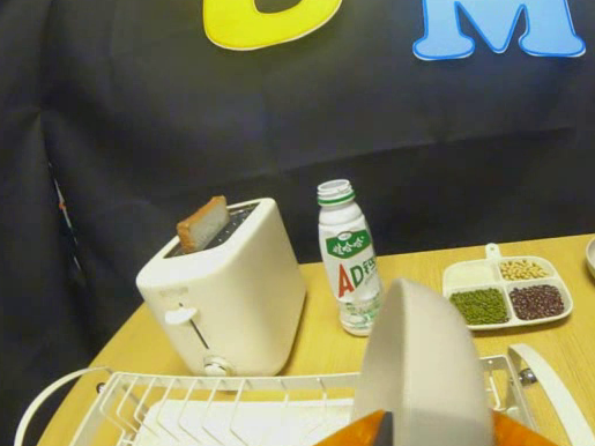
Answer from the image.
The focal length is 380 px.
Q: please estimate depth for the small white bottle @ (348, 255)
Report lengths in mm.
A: 379 millimetres
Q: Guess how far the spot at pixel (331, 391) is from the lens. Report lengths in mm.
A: 342 millimetres
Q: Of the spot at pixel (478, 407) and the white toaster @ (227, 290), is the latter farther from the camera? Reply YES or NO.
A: YES
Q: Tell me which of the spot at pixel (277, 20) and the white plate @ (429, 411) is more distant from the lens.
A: The spot at pixel (277, 20)
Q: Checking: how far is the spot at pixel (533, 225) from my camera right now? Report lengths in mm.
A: 649 millimetres
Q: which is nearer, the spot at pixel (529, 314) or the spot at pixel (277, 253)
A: The spot at pixel (529, 314)
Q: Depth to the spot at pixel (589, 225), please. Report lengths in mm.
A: 617 millimetres
